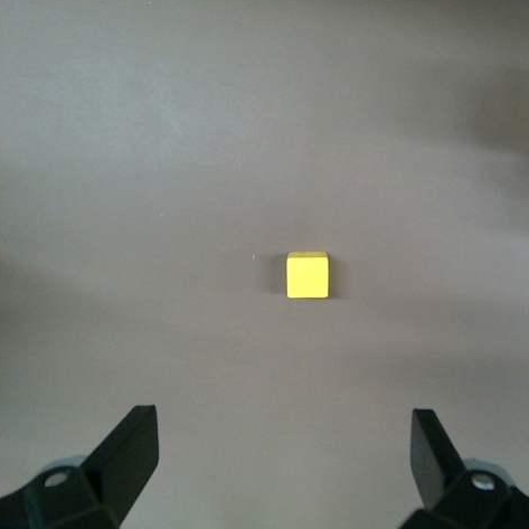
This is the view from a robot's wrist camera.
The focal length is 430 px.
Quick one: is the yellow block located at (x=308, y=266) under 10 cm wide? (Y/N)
Y
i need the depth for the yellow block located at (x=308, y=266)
The camera sees the yellow block located at (x=308, y=266) at a depth of 52.0 cm.
